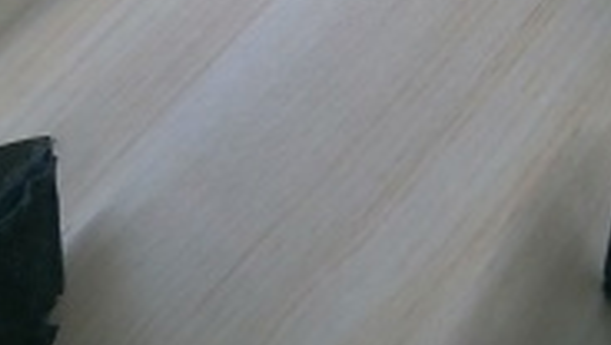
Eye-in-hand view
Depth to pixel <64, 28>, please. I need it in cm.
12.0 centimetres or so.
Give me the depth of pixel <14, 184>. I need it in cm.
It's about 7.6 centimetres away.
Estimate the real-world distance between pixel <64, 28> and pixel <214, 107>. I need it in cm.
Roughly 3.0 centimetres.
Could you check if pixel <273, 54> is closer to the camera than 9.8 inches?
yes
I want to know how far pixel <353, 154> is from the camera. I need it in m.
0.114 metres from the camera.
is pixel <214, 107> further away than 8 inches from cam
no
